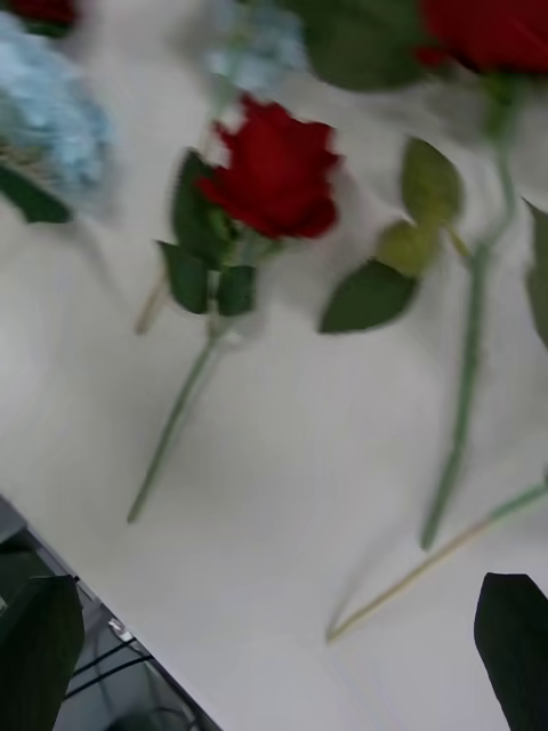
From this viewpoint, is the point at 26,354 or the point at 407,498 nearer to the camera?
the point at 407,498

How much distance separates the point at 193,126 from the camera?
32.2 centimetres

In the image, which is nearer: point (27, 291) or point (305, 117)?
point (305, 117)

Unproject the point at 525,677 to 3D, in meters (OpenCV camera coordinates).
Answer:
(0.046, 0.055, 0.079)

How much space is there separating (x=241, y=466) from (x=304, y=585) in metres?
0.087

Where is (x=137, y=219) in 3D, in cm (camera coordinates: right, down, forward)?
(-10.1, -11.4, 34.7)

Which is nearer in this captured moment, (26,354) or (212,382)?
(212,382)

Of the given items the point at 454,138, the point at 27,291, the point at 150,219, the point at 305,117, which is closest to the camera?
the point at 454,138

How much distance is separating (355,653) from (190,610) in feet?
0.414

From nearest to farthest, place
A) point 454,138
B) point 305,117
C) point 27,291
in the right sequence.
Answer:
point 454,138, point 305,117, point 27,291

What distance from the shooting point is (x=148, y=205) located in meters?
0.342

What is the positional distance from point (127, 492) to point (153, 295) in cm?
15.8

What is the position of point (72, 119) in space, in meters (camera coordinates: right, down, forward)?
(-0.141, -0.178, 0.319)

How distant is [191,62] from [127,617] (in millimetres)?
430

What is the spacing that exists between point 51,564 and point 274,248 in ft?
1.951

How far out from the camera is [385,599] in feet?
0.878

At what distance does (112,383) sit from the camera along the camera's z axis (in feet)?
1.190

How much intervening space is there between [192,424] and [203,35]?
0.279m

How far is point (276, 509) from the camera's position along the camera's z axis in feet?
0.981

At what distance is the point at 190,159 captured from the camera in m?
0.263

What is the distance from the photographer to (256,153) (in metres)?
0.229

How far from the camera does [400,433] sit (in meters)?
0.262

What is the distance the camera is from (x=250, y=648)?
1.019 feet
